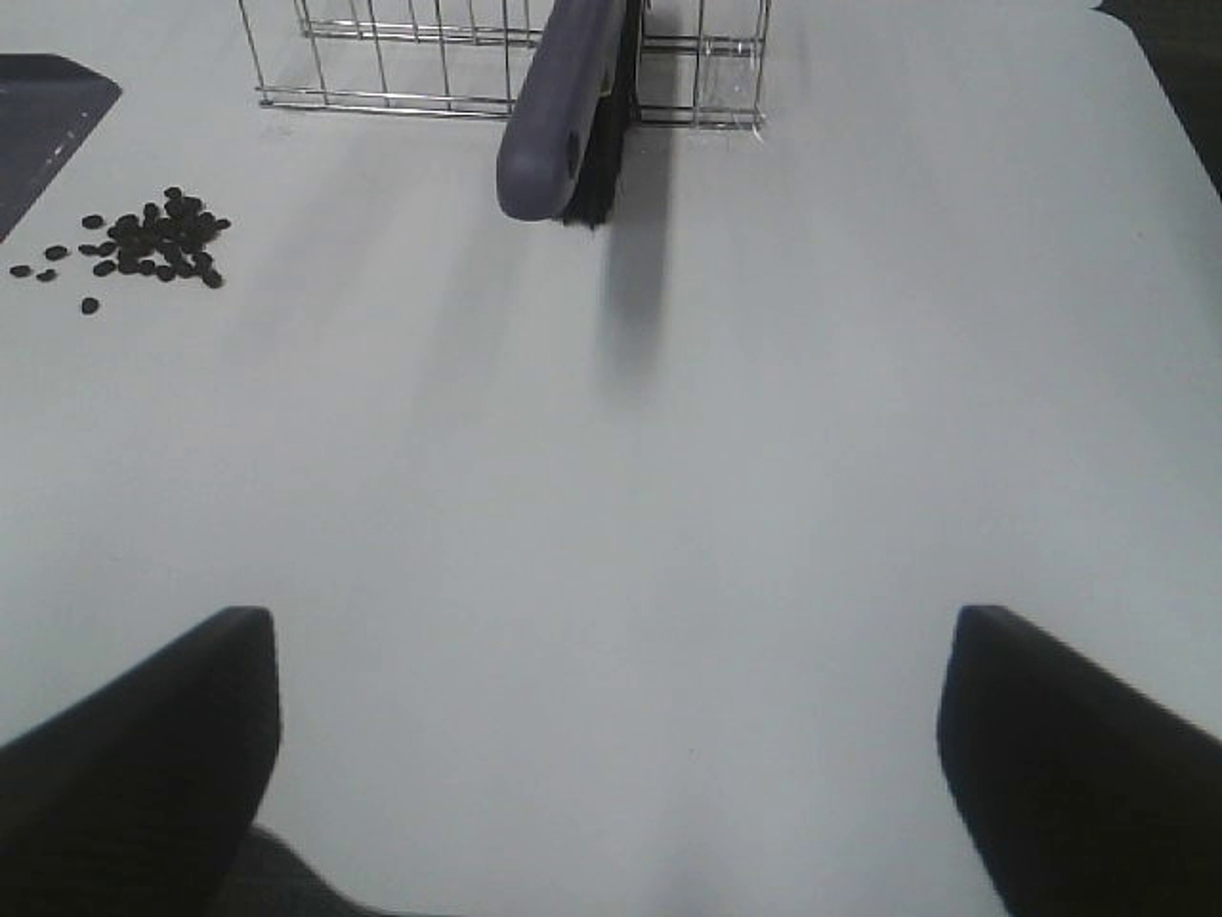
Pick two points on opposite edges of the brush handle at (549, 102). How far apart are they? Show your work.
Actual size ≈ 2.9 cm
Edges: (521, 92), (593, 118)
Size in the image = √((593 − 521)² + (118 − 92)²) = 77 px
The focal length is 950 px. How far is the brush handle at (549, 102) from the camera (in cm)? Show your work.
Depth = focal length × actual size ÷ size in the image = 950 × 2.9 ÷ 77 = 35.8 cm
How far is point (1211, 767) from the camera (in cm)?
8.2
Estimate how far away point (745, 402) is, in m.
0.436
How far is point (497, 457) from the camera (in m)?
0.413
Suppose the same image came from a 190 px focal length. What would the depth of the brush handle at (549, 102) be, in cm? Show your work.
Depth = focal length × actual size ÷ size in the image = 190 × 2.9 ÷ 77 = 7.2 cm
